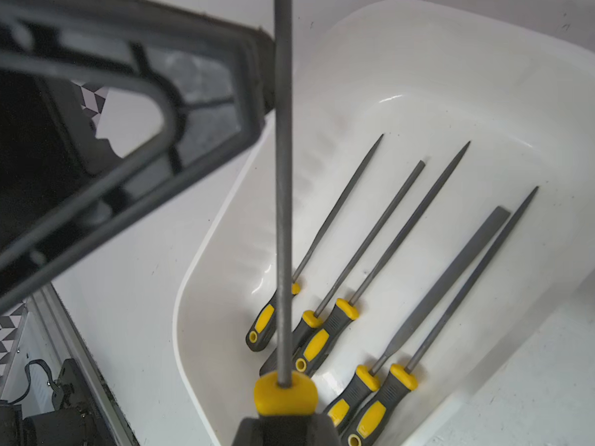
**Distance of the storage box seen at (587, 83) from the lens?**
It's roughly 141 mm from the lens.

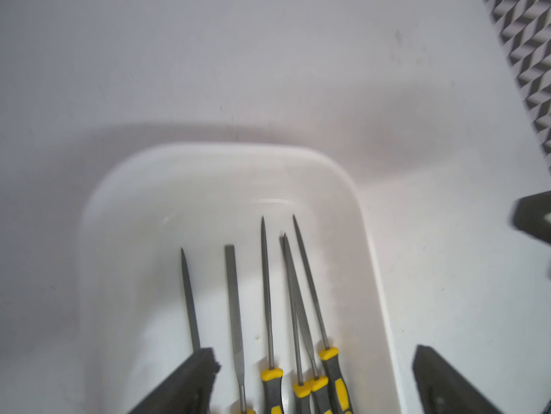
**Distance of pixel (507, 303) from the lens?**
It's roughly 296 mm from the lens.

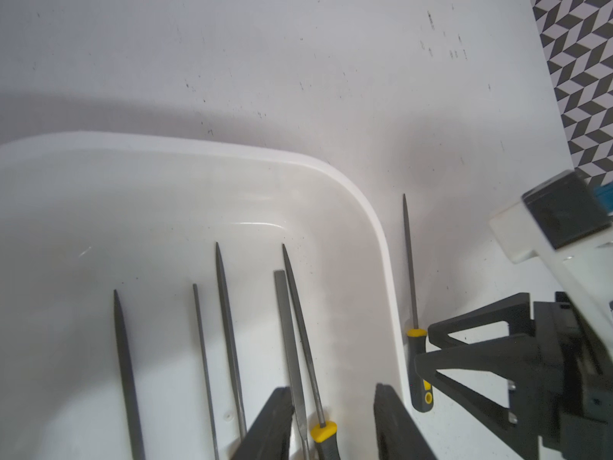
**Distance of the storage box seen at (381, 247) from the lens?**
It's roughly 148 mm from the lens.

